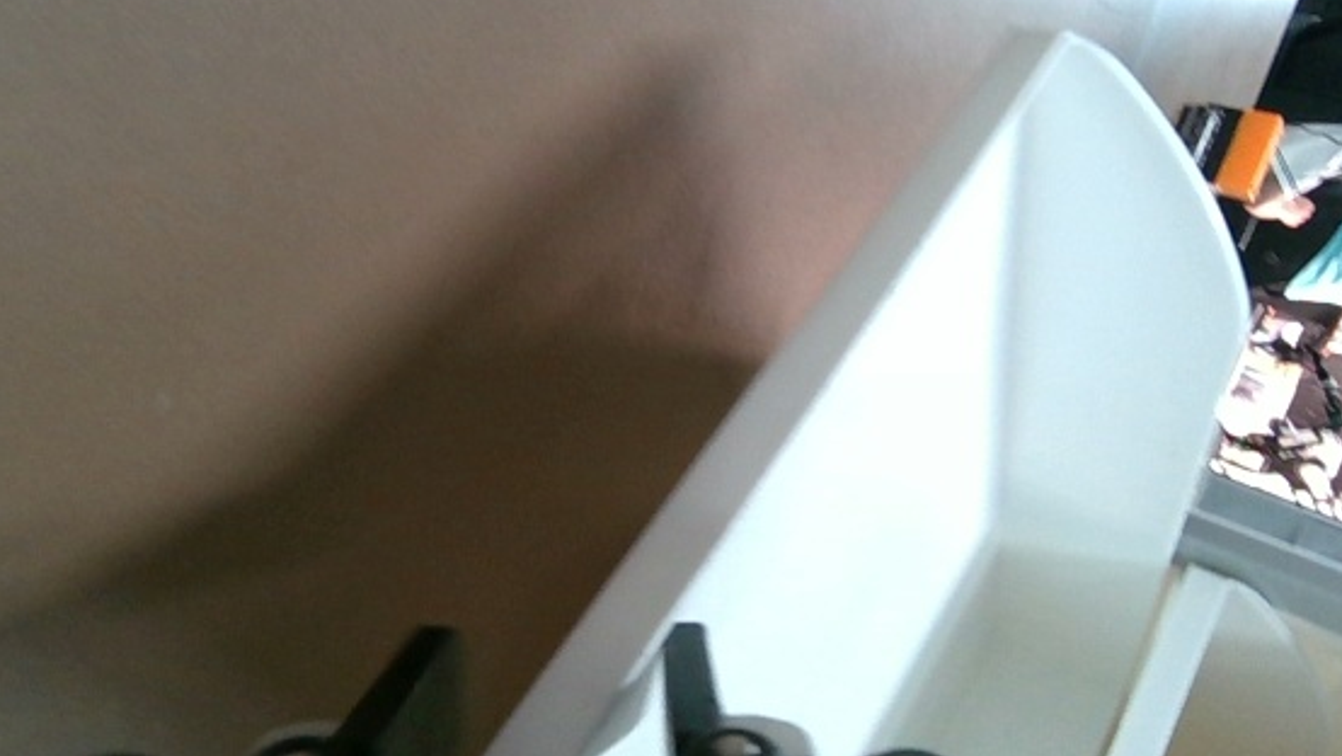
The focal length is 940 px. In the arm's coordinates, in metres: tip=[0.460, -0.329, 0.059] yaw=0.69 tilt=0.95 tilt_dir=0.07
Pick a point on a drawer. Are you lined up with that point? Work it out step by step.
Drawer: pixel (996, 454)
Going straight down, the gripper lands at: (327, 498)
Error right in the picture ≈ 0.203 m
Error up in the picture ≈ -0.081 m, after correcting for the viewing angle (in raw pixels, the point is above the landing spot)
Picture right, in the arm's axes = (cos(yaw), sin(yaw)) = (cos(0.69), sin(0.69)) = (0.771, 0.637)
Picture up, in the arm's axes = (-sin(yaw), cos(yaw)) = (-0.637, 0.771)
Move = error right × picture right + error up × picture up = 0.203 × (0.771, 0.637) + (-0.081) × (-0.637, 0.771) = (0.208, 0.067) m
Target = tip + move = (0.460, -0.329) + (0.208, 0.067) = (0.668, -0.262) m
Length of the move = √(0.208² + 0.067²) = 0.219 m
Lined up (within 0.02 m)? 0.219 ≥ 0.02, so no
